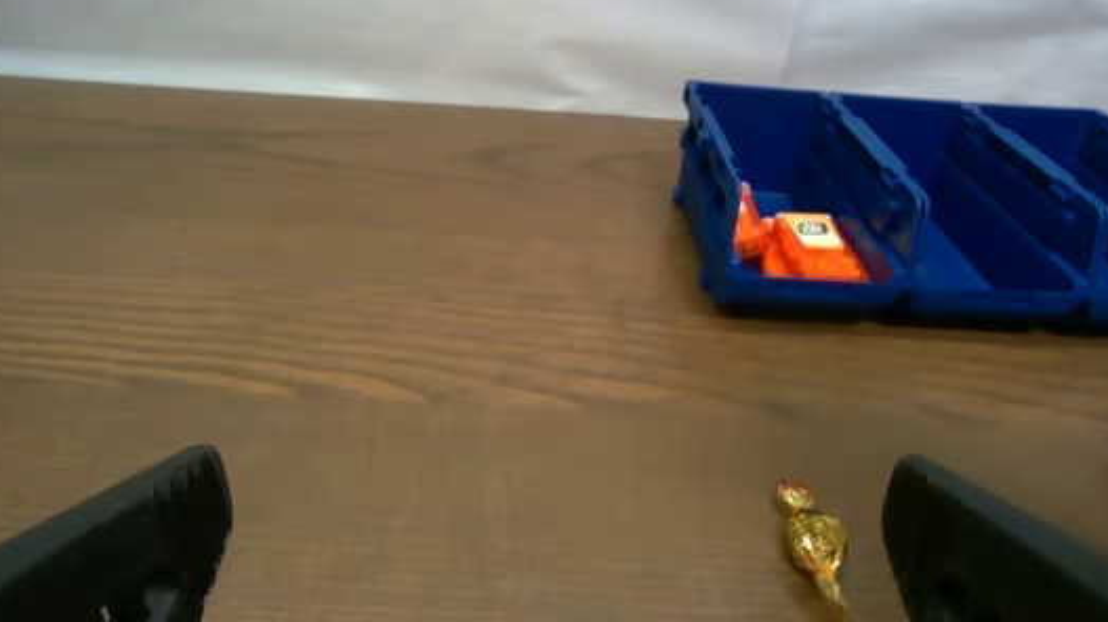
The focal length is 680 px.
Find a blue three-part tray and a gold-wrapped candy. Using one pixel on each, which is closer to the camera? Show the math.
Blue three-part tray: at (999, 202), depth ~ 42.4 cm
Gold-wrapped candy: at (816, 534), depth ~ 26.5 cm
Depths: 26.5 < 42.4
Answer: gold-wrapped candy
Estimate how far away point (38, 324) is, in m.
0.34
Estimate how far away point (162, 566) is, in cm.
8.7
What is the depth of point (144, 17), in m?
0.56
